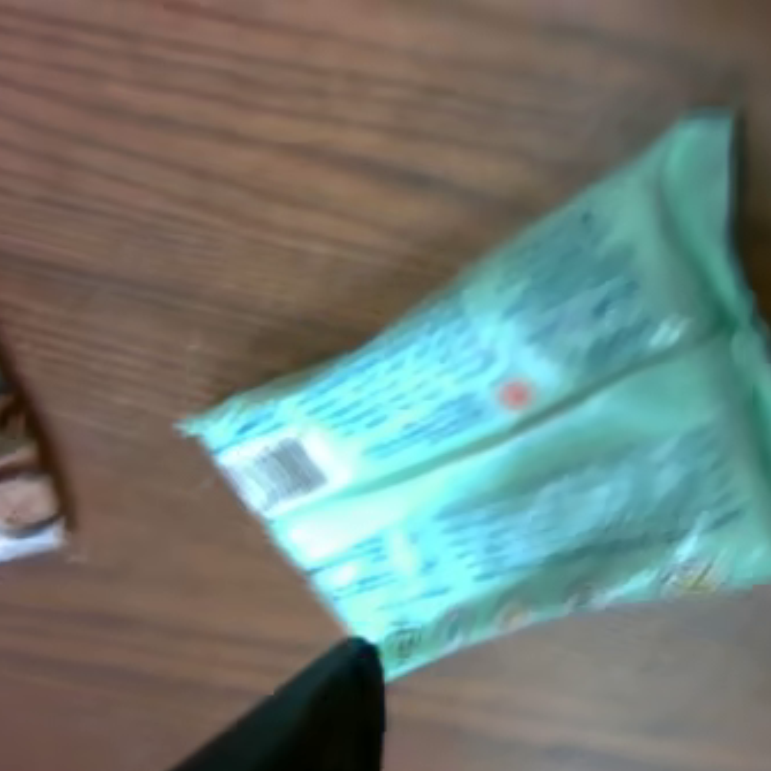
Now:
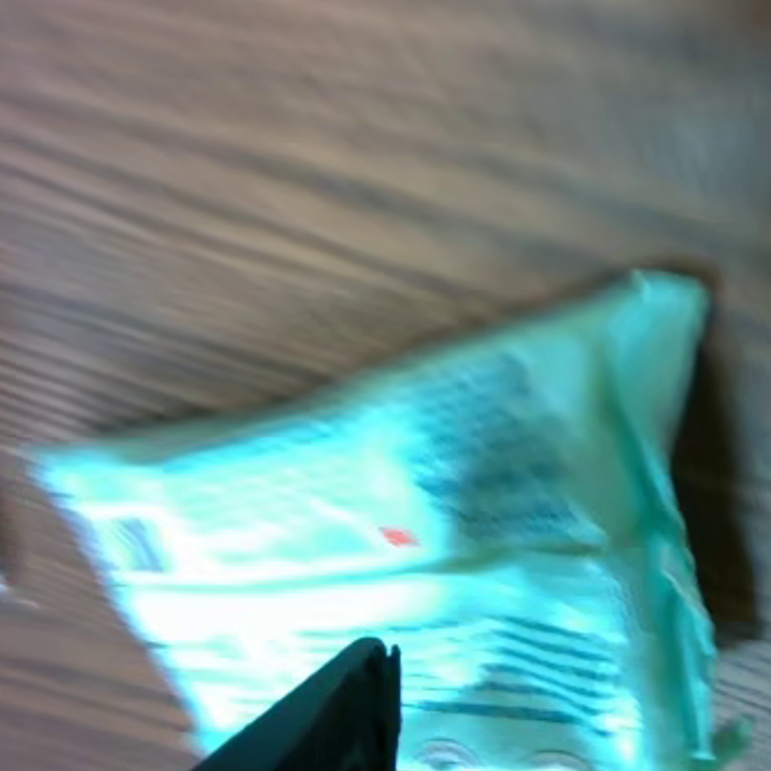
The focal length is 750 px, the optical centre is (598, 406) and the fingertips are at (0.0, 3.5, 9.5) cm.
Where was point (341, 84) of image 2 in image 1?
[384, 77]
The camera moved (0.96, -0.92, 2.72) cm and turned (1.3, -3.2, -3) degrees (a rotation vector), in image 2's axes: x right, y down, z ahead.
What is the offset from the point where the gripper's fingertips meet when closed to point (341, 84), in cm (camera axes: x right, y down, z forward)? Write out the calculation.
In image 1: (384, 77)
Lens distortion: small
Corrected for the turn = (384, 77) rotated by (-1.3, 3.2, 3) degrees = (447, 92)
Disparity in x = 447 - 341 = 106 px
Pixels from centre = 447 - 598 = -151 px
Depth = (focal length · move right - pixels from centre · move ahead) / disparity = (750 · 0.96 - (-151) · 2.72) / 106 = (720 - (-410.72)) / 106 = 1130.72 / 106 = 10.7 cm
Right of the camera = (x - centre x) · depth / focal length = (341 - 598) · 10.7 / 750 = -3.7 cm
Down from the camera = (y - centre y) · depth / focal length = (84 - 406) · 10.7 / 750 = -4.6 cm
Offset = (right, down, depth) - fingertips = (-3.7, -4.6, 10.7) - (0.0, 3.5, 9.5) = (-3.7, -8.1, 1.2) cm
Is that point where the fingertips would close? no
